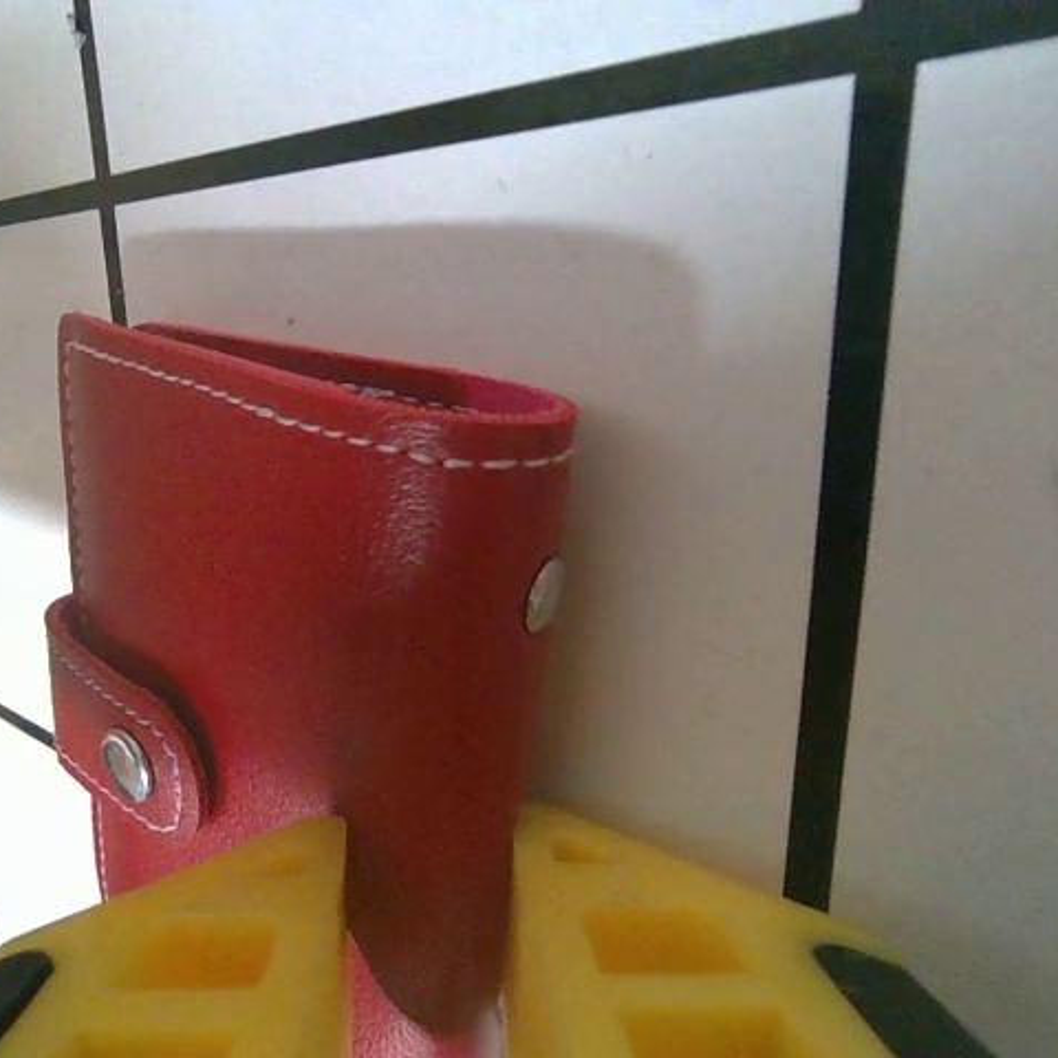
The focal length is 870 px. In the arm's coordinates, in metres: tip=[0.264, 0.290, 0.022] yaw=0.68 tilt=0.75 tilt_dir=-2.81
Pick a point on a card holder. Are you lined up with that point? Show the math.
Card holder: pixel (320, 640)
Going straight down, the gripper lands at: (426, 859)
Offset right in the picture ≈ -0.004 m
Offset up in the picture ≈ 0.027 m
Picture right, in the arm's axes = (cos(yaw), sin(yaw)) = (cos(0.68), sin(0.68)) = (0.778, 0.629)
Picture up, in the arm's axes = (-sin(yaw), cos(yaw)) = (-0.629, 0.778)
Move = offset right × picture right + offset up × picture up = -0.004 × (0.778, 0.629) + 0.027 × (-0.629, 0.778) = (-0.020, 0.018) m
Goal = tip + move = (0.264, 0.290) + (-0.020, 0.018) = (0.244, 0.308) m
Distance to move = √((-0.020)² + 0.018²) = 0.027 m
Lined up (within 0.02 m)? 0.027 ≥ 0.02, so no
